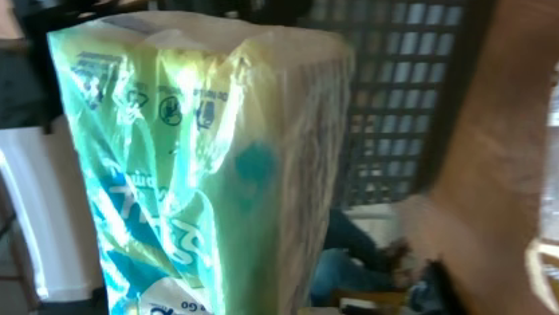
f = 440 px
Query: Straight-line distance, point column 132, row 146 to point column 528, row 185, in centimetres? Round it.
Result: around 46cm
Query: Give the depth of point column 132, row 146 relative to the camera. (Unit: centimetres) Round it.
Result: around 9cm
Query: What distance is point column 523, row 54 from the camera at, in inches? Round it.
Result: around 19in
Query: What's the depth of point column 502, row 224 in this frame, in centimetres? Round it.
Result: around 48cm
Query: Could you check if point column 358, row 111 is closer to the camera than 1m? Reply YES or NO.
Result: YES
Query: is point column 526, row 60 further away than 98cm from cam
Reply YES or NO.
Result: NO
